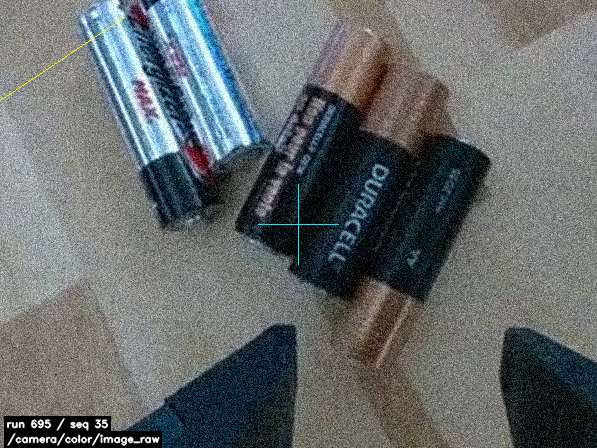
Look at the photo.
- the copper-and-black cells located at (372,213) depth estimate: 124 mm
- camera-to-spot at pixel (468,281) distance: 133 mm
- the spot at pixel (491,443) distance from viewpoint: 128 mm
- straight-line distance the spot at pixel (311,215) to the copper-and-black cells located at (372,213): 13 mm
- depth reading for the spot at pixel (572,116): 134 mm
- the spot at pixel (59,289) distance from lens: 145 mm
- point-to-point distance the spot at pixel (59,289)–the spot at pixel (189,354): 33 mm
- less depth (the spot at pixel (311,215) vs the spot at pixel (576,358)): The spot at pixel (576,358)
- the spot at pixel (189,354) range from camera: 139 mm
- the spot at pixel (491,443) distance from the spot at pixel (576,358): 48 mm
